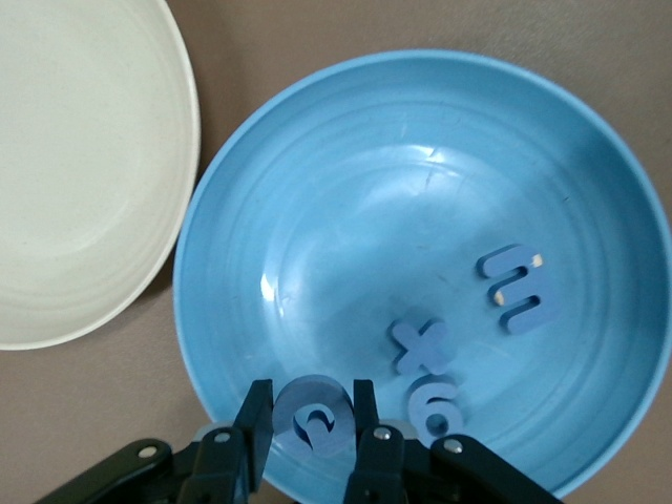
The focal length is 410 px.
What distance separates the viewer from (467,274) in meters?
0.180

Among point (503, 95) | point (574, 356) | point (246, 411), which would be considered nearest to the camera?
point (246, 411)

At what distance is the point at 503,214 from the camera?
175 mm

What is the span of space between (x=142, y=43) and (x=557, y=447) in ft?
0.839

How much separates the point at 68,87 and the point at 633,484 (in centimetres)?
32.7

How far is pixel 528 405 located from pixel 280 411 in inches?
4.48

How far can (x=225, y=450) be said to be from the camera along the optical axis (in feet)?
0.359

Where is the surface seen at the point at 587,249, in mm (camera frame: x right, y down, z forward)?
(105, -2, 170)

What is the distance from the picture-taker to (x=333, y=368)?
0.635ft

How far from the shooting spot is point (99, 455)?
0.221 meters

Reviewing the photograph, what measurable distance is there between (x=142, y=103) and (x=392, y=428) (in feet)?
0.579

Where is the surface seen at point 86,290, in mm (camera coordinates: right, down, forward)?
(-124, 18, 198)

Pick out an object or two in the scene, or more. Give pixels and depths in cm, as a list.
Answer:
- blue plate (347, 188): 18.1 cm

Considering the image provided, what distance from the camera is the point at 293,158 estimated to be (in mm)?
177

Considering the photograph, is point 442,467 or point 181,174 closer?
point 442,467

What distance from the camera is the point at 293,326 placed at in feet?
0.633

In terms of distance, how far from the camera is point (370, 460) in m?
0.102

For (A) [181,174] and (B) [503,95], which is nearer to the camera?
(B) [503,95]
